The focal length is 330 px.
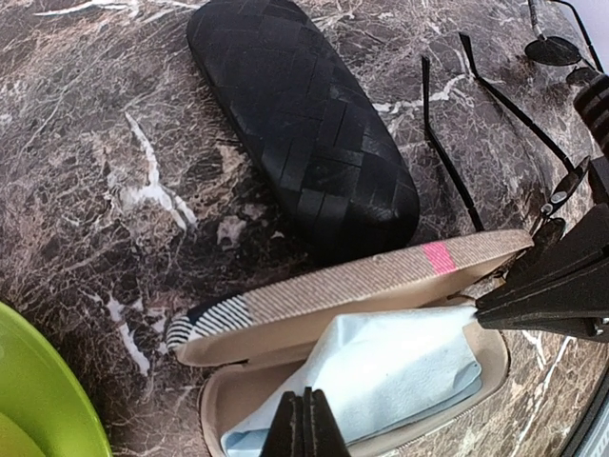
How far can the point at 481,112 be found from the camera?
0.679 feet

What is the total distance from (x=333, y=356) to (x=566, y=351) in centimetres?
23.2

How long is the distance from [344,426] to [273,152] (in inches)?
4.85

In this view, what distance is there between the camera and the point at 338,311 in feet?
0.392

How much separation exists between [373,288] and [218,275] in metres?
0.080

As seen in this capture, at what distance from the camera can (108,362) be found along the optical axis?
5.00 inches

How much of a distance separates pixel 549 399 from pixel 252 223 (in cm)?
27.4

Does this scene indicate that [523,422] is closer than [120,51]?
No

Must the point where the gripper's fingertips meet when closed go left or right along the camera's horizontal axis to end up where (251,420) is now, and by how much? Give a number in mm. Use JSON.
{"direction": "left", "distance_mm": 21}

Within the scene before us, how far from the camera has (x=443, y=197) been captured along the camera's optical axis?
184 mm

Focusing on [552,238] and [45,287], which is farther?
[552,238]

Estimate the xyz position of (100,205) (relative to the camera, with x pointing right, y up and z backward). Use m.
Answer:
(-0.094, 0.012, -0.137)

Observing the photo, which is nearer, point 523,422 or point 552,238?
point 552,238

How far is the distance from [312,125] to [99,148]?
0.106m

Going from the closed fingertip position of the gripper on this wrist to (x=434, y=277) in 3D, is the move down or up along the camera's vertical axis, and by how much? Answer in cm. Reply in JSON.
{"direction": "up", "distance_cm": 3.9}

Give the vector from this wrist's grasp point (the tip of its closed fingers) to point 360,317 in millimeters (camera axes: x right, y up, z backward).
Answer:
(24, 18, -38)

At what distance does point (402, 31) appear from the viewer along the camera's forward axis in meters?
0.201

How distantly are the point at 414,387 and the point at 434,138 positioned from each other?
0.143m

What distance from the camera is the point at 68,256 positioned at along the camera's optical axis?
0.130 metres

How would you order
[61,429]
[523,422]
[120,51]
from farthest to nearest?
1. [523,422]
2. [120,51]
3. [61,429]

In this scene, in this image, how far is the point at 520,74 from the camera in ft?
0.769

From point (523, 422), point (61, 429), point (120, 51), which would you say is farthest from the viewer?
point (523, 422)

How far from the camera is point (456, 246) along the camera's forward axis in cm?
10.3

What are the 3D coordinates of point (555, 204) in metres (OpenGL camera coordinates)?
(0.184, 0.018, -0.181)

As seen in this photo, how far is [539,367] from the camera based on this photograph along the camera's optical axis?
0.189 m

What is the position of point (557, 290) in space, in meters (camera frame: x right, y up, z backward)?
(0.108, -0.025, -0.104)

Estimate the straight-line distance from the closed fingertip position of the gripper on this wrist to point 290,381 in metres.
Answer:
0.035
